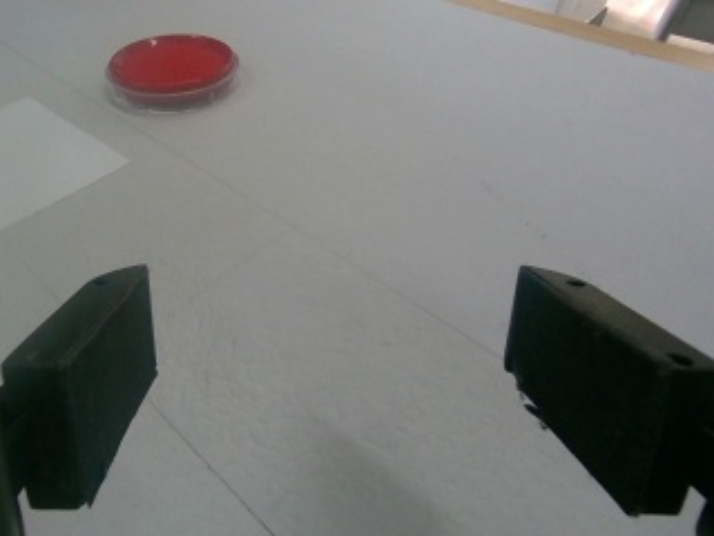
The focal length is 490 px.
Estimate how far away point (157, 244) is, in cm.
20.3
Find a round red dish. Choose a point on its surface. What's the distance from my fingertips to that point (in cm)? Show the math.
Where the fingertips would meet: pixel (325, 295), depth ≈ 11.2 cm
Round red dish: pixel (170, 70), depth ≈ 29.0 cm
Forward = object depth − fingertip depth = 29.0 − 11.2 = 17.8 cm
Right of the fingertips ≈ -7.8 cm
Down from the fingertips ≈ -12.4 cm
Straight-line distance = √(forward² + right² + down²) = √(17.8² + (-7.8)² + (-12.4)²) = 23.1 cm
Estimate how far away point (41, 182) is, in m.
0.233
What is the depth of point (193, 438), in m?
0.145
